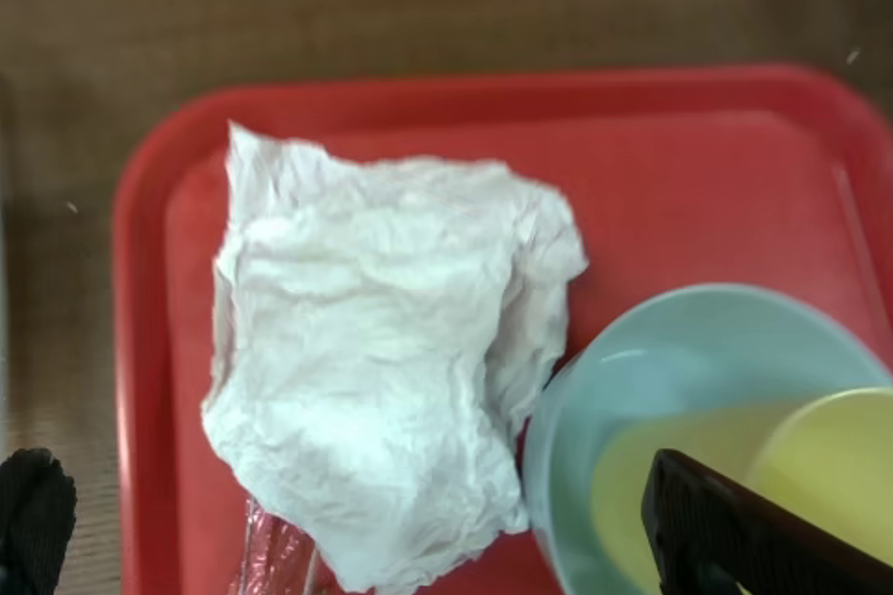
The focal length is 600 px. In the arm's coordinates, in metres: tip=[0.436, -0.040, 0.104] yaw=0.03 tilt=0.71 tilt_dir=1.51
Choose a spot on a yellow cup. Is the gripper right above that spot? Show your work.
Yellow cup: pixel (842, 455)
Going straight down, the gripper lands at: (332, 453)
Offset right in the image: about 0.128 m
Offset up in the image: about 0.001 m
Image right, in the arm's axes = (cos(yaw), sin(yaw)) = (cos(0.03), sin(0.03)) = (1.000, 0.030)
Image up, in the arm's axes = (-sin(yaw), cos(yaw)) = (-0.030, 1.000)
Move = offset right * image right + offset up * image up = 0.128 * (1.000, 0.030) + 0.001 * (-0.030, 1.000) = (0.128, 0.005) m
New position = tip + move = (0.436, -0.040) + (0.128, 0.005) = (0.564, -0.035) m
Distance to move = sqrt(0.128^2 + 0.005^2) = 0.128 m
Lined up (within 0.02 m)? 0.128 >= 0.02, so no
